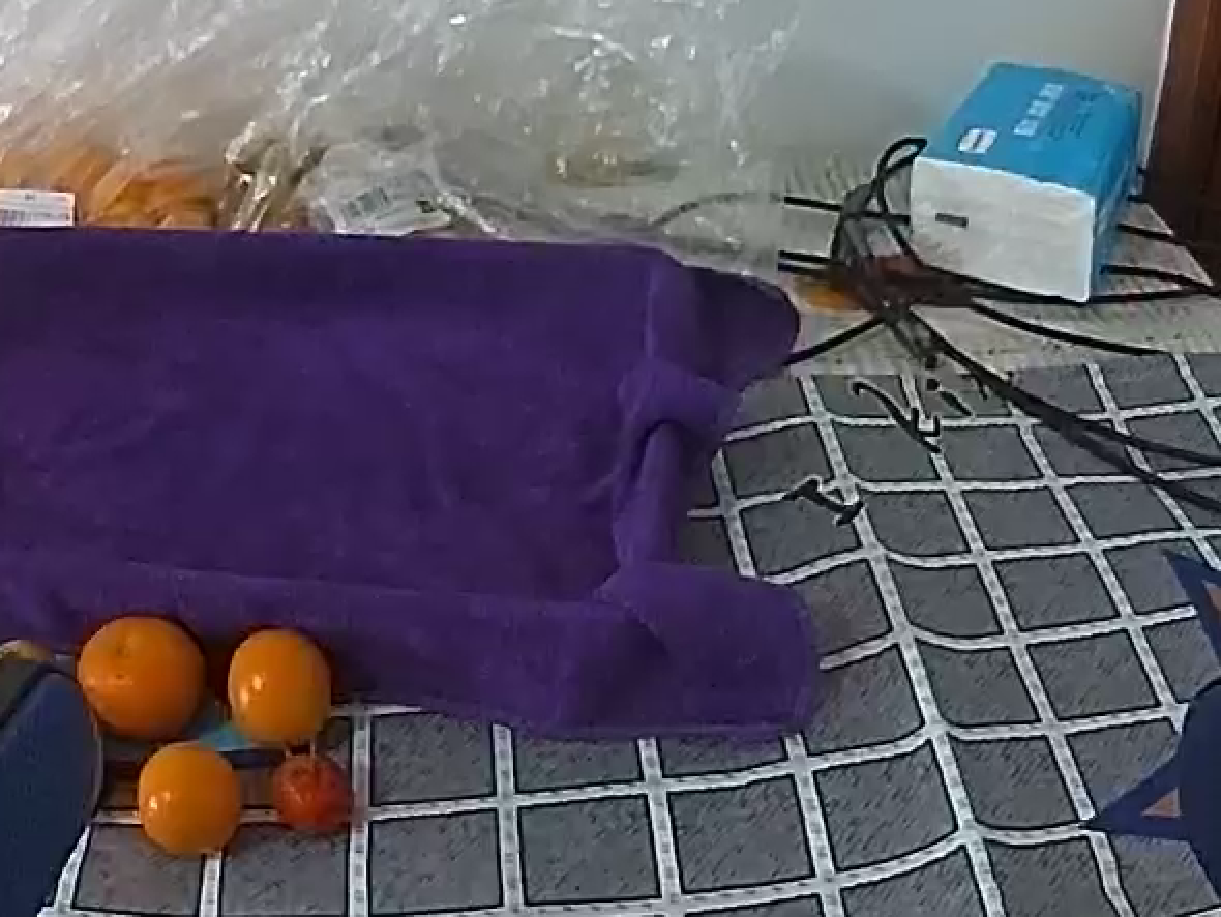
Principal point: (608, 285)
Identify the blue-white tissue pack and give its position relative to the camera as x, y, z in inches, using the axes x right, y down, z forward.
6.7, -2.0, 21.6
